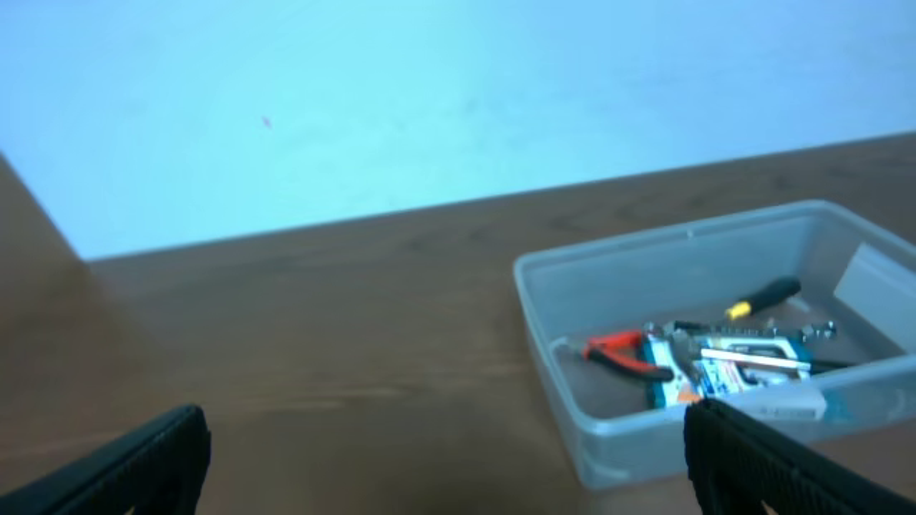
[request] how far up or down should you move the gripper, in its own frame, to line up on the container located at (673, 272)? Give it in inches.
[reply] Down by 5.6 in.
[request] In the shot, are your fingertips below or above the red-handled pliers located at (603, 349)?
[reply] Below.
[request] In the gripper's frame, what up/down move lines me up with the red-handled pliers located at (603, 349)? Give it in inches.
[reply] Down by 7.6 in.
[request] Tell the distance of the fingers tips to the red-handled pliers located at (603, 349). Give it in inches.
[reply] About 14.2 in.
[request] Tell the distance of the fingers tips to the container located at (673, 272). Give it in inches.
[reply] About 16.5 in.
